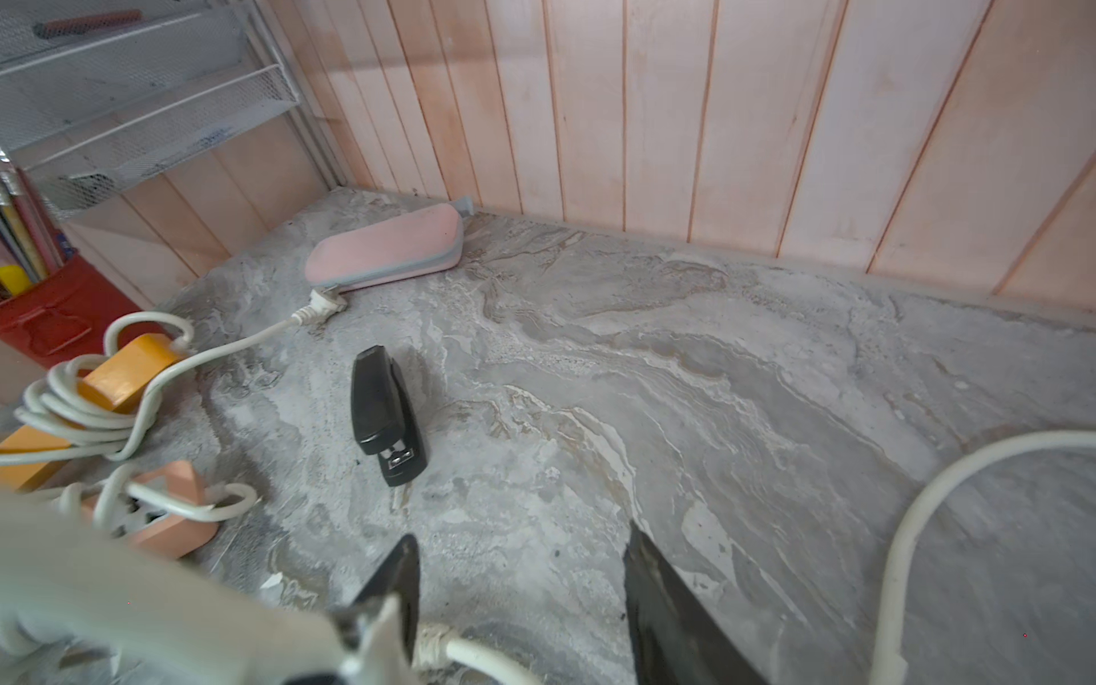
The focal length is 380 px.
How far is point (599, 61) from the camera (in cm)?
33.8
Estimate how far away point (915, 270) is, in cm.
29.1
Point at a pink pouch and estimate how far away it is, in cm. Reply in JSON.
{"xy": [385, 254], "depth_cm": 39.6}
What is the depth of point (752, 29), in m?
0.268
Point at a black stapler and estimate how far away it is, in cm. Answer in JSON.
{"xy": [379, 402], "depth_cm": 25.0}
